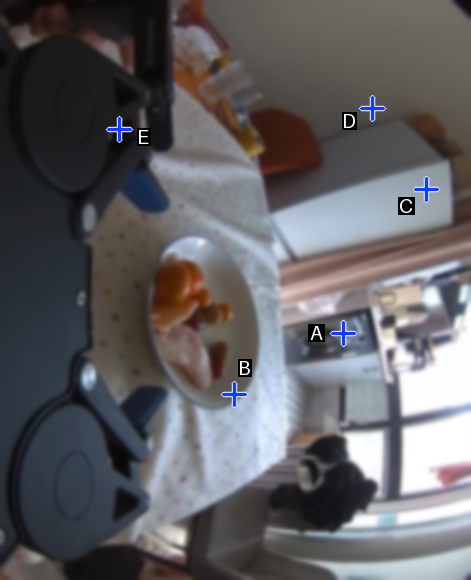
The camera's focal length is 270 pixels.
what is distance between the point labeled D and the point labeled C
About 59.6cm
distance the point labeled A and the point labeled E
About 192.5cm
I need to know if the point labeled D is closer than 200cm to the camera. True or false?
True
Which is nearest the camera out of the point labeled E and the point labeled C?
The point labeled E
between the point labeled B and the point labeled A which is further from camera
The point labeled A
